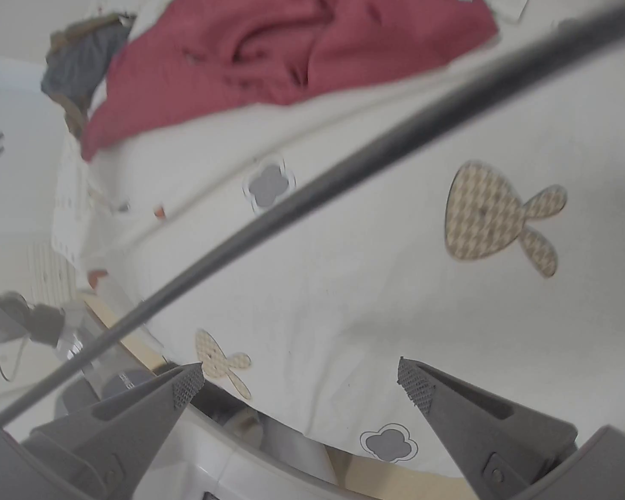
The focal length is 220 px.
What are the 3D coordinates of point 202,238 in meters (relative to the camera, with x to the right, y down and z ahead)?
(-0.103, -0.011, 0.195)

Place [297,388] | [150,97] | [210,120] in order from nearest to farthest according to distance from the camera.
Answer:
[297,388], [210,120], [150,97]

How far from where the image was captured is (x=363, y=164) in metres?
0.14

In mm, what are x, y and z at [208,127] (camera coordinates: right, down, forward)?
(-102, -124, 192)

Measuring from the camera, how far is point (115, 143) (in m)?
0.28

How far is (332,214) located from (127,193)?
32.1 cm

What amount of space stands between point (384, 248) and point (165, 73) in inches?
13.55

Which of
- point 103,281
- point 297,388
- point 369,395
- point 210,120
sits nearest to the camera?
point 369,395

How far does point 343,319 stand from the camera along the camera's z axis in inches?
5.74

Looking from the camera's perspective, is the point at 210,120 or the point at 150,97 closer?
the point at 210,120

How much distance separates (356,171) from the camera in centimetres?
13.9

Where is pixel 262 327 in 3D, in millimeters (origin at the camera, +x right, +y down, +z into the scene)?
(-41, 64, 173)

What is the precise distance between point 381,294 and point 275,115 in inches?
6.10

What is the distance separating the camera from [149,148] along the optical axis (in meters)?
0.24

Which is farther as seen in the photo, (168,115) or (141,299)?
(141,299)

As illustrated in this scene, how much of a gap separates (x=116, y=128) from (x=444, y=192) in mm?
450

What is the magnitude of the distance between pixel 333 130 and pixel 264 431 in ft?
1.26

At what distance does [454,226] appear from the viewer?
0.12 m

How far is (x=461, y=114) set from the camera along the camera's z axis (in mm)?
112

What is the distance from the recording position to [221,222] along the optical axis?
185mm

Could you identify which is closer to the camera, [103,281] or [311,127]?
[311,127]

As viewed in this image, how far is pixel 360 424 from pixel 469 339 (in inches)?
4.13

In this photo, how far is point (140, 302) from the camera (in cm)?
25.8
